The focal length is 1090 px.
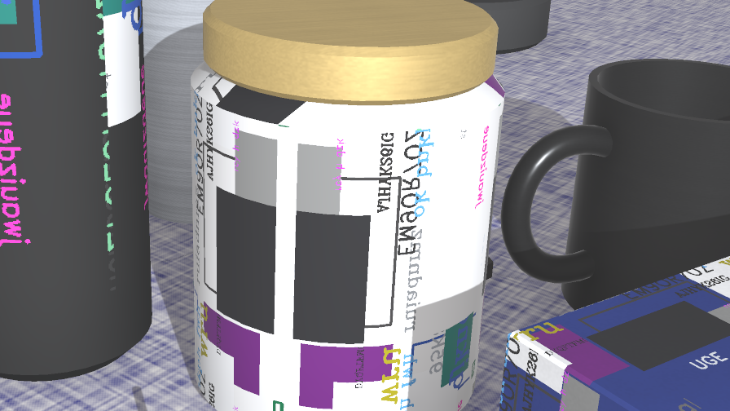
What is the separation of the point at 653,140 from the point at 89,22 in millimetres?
180

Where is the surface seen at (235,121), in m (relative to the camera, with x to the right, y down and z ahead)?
(-0.033, -0.021, 0.277)

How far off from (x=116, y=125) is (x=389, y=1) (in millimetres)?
87

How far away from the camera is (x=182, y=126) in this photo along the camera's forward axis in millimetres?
431

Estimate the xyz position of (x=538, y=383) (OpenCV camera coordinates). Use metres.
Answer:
(0.036, 0.037, 0.228)

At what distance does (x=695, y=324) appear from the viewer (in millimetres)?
239

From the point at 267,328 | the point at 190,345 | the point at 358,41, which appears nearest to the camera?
the point at 358,41

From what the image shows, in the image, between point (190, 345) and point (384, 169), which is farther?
point (190, 345)

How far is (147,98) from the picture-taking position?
0.43 m

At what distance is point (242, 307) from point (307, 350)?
0.070ft

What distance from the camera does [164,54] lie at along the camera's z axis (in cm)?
41.8

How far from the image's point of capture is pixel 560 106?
2.057ft

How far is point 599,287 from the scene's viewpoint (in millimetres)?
383

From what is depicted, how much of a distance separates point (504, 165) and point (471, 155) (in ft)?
0.83

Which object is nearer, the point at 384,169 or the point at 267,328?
the point at 384,169

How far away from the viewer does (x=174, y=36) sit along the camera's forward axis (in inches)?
16.29

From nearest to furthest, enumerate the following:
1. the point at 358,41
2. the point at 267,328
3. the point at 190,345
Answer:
the point at 358,41 < the point at 267,328 < the point at 190,345

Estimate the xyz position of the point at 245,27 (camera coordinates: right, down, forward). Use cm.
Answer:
(-3.0, -4.5, 27.7)

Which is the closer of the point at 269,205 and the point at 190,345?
the point at 269,205

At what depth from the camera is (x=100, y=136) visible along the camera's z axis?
0.31 m

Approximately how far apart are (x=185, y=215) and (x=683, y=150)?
20.4 centimetres

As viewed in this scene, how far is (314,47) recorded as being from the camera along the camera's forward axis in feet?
0.87

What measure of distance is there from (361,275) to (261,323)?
3.2 centimetres
